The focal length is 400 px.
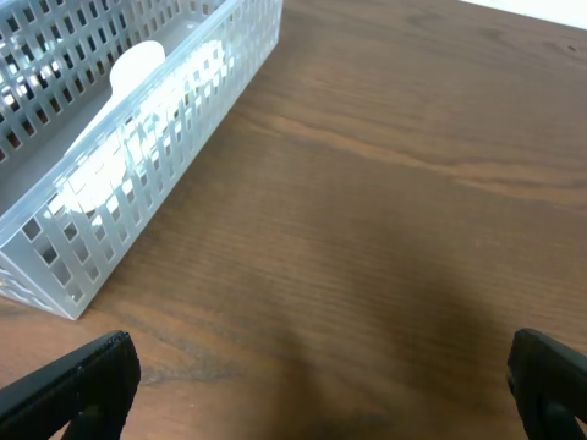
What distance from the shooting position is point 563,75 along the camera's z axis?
0.412m

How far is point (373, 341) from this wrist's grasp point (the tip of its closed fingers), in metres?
0.134

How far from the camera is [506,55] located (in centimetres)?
42.7

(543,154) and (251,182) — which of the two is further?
(543,154)

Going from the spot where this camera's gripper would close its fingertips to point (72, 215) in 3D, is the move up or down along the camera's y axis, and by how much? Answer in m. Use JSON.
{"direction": "up", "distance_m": 0.036}

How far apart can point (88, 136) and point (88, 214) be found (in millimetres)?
38

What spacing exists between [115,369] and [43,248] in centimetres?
10.5

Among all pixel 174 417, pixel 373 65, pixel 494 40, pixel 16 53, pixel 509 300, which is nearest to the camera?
pixel 174 417

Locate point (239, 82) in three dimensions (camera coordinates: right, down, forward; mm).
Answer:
(-45, -115, 333)

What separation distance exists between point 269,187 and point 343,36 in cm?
23.4

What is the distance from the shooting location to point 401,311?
0.231 m

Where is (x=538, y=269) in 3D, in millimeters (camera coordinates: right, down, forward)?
(164, 33, 255)

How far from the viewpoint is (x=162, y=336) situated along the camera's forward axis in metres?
0.214

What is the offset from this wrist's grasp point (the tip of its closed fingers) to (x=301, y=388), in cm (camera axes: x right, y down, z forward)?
(-0.1, 5.1, 10.7)

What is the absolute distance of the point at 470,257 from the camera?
25.7 centimetres

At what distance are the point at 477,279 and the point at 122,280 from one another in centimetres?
21.6

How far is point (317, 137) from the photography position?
31.8 centimetres

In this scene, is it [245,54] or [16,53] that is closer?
[16,53]

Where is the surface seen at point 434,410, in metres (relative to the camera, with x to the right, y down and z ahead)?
(0.072, 0.097, 0.198)

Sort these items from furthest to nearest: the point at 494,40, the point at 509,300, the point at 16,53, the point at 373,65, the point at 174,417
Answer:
the point at 494,40
the point at 373,65
the point at 16,53
the point at 509,300
the point at 174,417

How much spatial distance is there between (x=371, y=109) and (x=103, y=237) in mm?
240

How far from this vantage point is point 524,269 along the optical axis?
0.833 feet

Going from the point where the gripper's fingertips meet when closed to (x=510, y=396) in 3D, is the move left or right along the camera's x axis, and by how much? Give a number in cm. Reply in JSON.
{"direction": "right", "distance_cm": 11.1}

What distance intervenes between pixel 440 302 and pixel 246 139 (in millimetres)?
184

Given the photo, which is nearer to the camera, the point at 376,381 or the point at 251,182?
the point at 376,381

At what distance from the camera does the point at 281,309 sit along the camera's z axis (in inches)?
8.93

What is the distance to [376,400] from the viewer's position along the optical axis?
0.200 meters
